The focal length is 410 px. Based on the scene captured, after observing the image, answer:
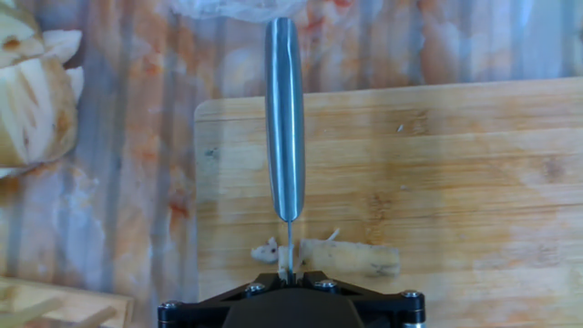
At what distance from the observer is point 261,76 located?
1.107ft

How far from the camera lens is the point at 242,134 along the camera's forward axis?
0.317 metres

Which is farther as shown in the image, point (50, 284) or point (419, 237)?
point (50, 284)

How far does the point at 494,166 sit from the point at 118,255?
0.298 metres

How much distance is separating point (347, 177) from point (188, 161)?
0.426 ft

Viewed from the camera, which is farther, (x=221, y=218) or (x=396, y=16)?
(x=396, y=16)

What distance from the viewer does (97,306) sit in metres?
0.314

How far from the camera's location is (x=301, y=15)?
340 mm

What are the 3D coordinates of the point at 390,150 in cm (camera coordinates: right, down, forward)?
(7.2, -1.4, 31.0)

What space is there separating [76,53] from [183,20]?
0.095 m

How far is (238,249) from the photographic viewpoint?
310 mm

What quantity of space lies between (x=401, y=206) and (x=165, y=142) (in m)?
0.194

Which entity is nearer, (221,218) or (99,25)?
(221,218)

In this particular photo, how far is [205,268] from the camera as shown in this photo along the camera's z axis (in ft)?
1.016

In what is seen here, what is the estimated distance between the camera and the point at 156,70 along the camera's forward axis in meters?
0.343

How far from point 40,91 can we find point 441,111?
298 millimetres

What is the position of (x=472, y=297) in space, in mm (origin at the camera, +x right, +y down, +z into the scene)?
(128, 92, 298)

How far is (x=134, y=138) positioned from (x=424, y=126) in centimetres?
23.1

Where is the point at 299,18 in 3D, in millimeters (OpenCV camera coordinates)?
(3, -125, 340)

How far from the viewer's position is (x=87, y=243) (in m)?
0.334

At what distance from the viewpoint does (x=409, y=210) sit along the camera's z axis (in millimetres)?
305
